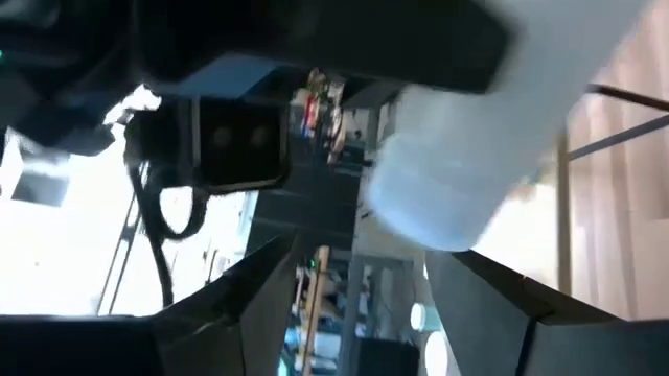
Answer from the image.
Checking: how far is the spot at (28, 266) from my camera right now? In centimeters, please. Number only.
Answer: 281.8
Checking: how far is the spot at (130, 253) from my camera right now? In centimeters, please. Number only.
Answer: 309.4
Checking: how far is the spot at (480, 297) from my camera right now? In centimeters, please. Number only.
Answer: 7.3
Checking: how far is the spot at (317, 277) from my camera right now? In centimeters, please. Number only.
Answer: 307.9
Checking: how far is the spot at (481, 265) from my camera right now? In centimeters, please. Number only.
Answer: 8.1
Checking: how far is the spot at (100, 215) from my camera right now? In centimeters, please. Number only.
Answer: 304.2
